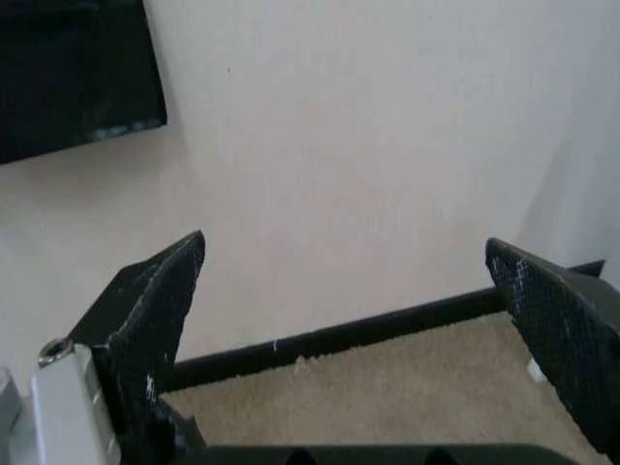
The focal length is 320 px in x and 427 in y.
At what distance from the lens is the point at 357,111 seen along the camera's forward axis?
48.5cm

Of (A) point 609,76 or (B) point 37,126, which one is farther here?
(A) point 609,76

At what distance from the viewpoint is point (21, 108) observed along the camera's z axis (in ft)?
1.224

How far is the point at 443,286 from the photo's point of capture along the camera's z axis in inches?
25.64

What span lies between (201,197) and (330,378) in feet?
1.191

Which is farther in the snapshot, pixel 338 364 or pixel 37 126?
pixel 338 364

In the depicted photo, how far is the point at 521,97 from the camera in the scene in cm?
51.2

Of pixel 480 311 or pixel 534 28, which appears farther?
pixel 480 311

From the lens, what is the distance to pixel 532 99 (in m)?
0.516

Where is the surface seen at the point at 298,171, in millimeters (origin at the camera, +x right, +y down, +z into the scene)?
(-10, -76, 510)

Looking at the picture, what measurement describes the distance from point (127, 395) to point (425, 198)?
1.838 ft

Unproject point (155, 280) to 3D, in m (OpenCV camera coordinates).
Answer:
(-0.041, 0.009, 0.085)

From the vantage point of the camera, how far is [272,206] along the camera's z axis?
1.731ft

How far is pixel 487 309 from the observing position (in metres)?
0.685

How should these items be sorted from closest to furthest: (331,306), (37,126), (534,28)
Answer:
1. (37,126)
2. (534,28)
3. (331,306)

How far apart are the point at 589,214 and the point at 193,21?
781mm

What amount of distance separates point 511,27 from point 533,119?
134 millimetres

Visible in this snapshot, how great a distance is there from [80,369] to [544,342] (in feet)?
0.390

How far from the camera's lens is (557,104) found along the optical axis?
1.726ft

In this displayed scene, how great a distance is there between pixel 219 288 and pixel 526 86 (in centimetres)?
58.3

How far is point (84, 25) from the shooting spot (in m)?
0.365

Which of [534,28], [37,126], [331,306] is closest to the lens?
[37,126]

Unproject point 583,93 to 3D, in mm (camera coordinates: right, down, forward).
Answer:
(473, -179, 524)
